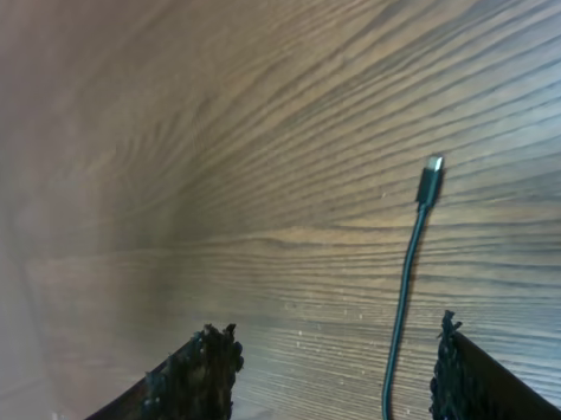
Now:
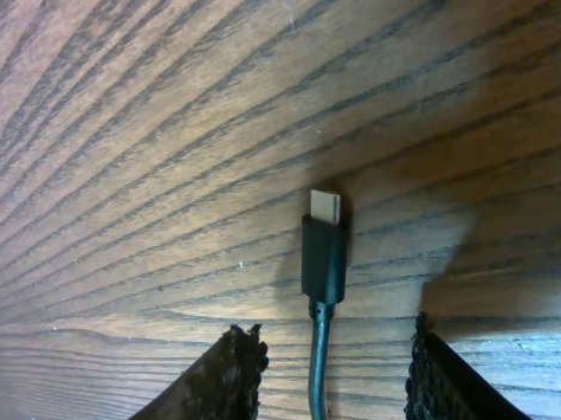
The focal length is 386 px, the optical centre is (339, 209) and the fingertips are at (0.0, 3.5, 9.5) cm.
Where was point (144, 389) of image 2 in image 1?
[291, 282]
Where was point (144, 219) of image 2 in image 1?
[340, 169]
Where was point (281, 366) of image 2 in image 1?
[387, 256]
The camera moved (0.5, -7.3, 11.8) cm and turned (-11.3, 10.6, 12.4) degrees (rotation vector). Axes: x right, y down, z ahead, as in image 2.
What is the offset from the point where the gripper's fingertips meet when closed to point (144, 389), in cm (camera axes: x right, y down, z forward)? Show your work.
Same point in image 1: (291, 282)
Lens distortion: small
With the camera's turn undone = (291, 282) rotated by (11.3, -10.6, -12.4) degrees = (227, 223)
Parallax in y = 223 - 389 = -166 px
Pixels from centre = 223 - 209 = 14 px
Depth = (focal length * move down - pixels from centre * move ahead) / parallax = (386 * (-7.3) - 14 * 11.8) / (-166) = (-2817.8 - 165.2) / (-166) = -2983 / (-166) = 18.0 cm
Right of the camera ≈ -9.2 cm
Down from the camera ≈ 8.5 cm
Offset = (right, down, depth) - fingertips = (-9.2, 8.5, 18.0) - (0.0, 3.5, 9.5) = (-9.2, 5.0, 8.5) cm
Between the fingers? no
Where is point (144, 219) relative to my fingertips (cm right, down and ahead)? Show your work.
Same point in image 1: (340, 169)
Lens distortion: small
With the camera's turn undone = (340, 169) rotated by (11.3, -10.6, -12.4) degrees = (249, 97)
Parallax in y = 97 - 219 = -122 px
Pixels from centre = 97 - 209 = -112 px
Depth = (focal length * move down - pixels from centre * move ahead) / parallax = (386 * (-7.3) - (-112) * 11.8) / (-122) = (-2817.8 - (-1321.6)) / (-122) = -1496.2 / (-122) = 12.3 cm
Right of the camera = (x - centre x) * depth / focal length = (144 - 339) * 12.3 / 386 = -6.2 cm
Down from the camera = (y - centre y) * depth / focal length = (219 - 209) * 12.3 / 386 = 0.3 cm
Offset = (right, down, depth) - fingertips = (-6.2, 0.3, 12.3) - (0.0, 3.5, 9.5) = (-6.2, -3.2, 2.8) cm
Between the fingers? no
